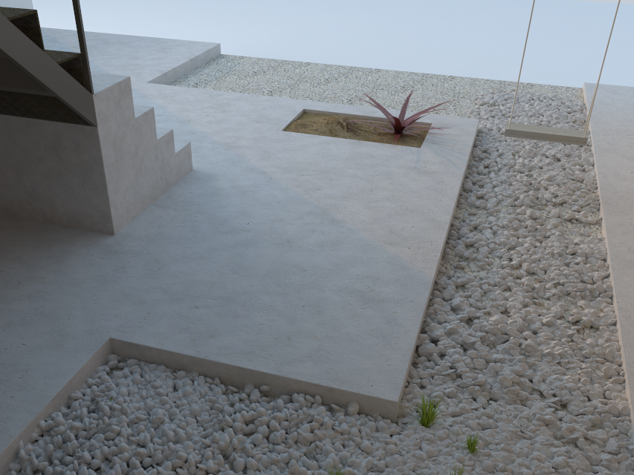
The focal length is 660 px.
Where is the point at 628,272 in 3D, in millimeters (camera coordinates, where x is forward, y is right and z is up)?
(3339, 1558, -176)

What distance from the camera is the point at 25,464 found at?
83.8 inches

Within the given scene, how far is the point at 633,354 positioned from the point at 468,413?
836mm

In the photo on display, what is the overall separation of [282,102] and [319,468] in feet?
12.4

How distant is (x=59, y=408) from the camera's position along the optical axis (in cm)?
236

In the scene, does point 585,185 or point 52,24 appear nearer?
point 585,185

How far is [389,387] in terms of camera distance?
242cm

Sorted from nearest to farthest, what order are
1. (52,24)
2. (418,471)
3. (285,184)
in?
(418,471), (285,184), (52,24)

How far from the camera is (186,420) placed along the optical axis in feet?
7.65

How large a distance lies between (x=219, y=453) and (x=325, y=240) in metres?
1.47

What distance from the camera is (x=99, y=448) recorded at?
2177 mm

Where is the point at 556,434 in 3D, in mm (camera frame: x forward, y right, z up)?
(2373, 874, -720)

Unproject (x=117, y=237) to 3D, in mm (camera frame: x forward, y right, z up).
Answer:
(3382, -1037, -2)

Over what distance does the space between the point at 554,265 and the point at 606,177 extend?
1.30 m

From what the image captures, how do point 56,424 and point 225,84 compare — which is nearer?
point 56,424

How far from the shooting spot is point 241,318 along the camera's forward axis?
9.13 feet

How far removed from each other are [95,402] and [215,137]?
8.69 ft

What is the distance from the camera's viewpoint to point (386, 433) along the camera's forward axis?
2314 mm

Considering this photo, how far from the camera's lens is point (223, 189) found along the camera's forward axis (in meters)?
3.94

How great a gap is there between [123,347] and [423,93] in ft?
14.1

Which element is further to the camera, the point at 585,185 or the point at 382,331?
the point at 585,185

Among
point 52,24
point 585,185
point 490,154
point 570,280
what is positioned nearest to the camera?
point 570,280

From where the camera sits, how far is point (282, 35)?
36.6ft
